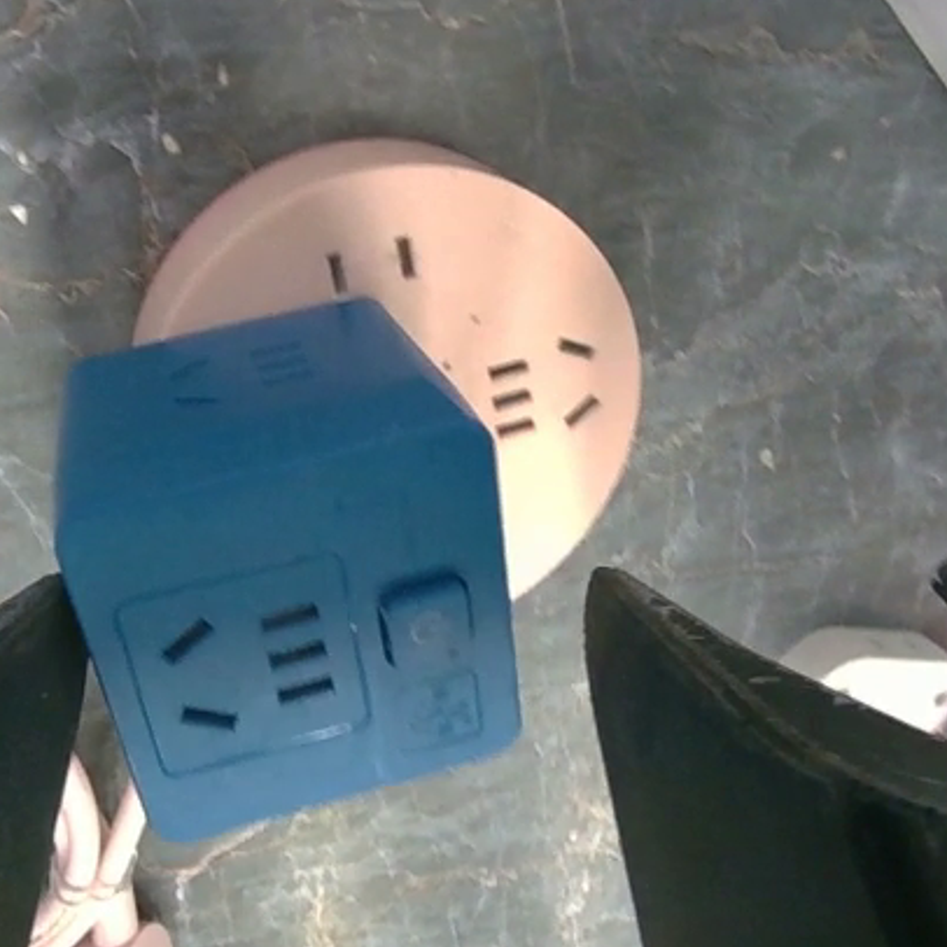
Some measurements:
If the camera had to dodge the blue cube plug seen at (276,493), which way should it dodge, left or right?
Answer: right
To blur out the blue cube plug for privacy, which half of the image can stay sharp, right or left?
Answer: right
